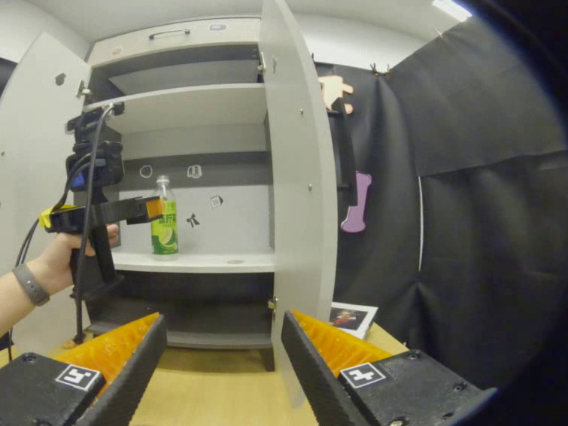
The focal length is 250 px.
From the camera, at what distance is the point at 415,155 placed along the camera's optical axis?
927 millimetres

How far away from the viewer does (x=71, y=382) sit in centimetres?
3.6

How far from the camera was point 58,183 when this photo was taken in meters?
0.314

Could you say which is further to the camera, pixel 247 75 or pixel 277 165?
pixel 247 75

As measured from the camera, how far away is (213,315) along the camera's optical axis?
0.589 metres

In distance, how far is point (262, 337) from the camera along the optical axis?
0.493 meters

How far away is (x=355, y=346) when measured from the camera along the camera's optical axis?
0.321 ft

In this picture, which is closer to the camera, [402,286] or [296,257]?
[296,257]

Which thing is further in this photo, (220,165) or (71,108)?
(220,165)

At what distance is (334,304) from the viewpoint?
0.673 m

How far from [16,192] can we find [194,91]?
42.1 cm

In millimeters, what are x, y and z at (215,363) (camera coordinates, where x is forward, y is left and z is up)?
(492, 148, -446)

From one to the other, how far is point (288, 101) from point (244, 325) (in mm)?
567

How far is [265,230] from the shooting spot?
2.269 ft

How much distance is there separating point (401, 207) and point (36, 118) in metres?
1.201

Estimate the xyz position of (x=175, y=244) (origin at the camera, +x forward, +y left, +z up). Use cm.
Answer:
(48.1, 23.4, -7.8)

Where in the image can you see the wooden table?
(224,412)

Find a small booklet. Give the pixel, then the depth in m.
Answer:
[351, 320], 0.548 m

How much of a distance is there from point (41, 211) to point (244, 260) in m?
0.429
